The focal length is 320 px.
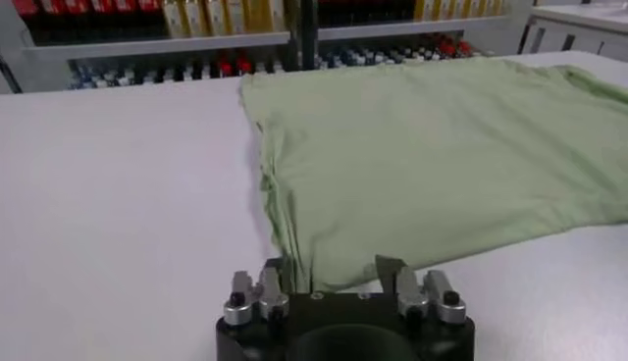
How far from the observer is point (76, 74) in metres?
1.302

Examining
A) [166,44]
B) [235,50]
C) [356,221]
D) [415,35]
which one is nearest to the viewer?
[356,221]

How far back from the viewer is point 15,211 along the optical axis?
30.0cm

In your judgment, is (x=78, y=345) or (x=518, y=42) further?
(x=518, y=42)

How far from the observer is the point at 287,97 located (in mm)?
506

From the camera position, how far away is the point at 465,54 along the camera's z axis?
144.6cm

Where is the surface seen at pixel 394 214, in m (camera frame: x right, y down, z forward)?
(0.072, 0.026, 0.291)

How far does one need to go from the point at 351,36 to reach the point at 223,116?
3.244ft

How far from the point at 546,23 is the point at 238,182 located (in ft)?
4.706

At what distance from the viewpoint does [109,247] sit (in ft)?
0.865

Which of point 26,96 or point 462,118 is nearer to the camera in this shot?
point 462,118

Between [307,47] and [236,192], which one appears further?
[307,47]

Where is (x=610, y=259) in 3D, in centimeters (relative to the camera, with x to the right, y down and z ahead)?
(23.5, 5.8, 25.5)

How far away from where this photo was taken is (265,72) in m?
1.311

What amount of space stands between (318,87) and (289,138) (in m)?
0.181

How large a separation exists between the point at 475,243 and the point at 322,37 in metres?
1.160

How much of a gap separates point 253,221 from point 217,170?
0.312 ft

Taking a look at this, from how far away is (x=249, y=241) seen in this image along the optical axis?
0.269 metres

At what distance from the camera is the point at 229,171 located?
35.1cm

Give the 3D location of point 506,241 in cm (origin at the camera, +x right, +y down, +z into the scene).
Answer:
(15.9, 4.6, 26.6)

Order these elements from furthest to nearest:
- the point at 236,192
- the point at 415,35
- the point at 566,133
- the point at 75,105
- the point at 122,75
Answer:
the point at 415,35 → the point at 122,75 → the point at 75,105 → the point at 566,133 → the point at 236,192

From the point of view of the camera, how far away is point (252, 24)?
47.03 inches

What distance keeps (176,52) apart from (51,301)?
1396mm
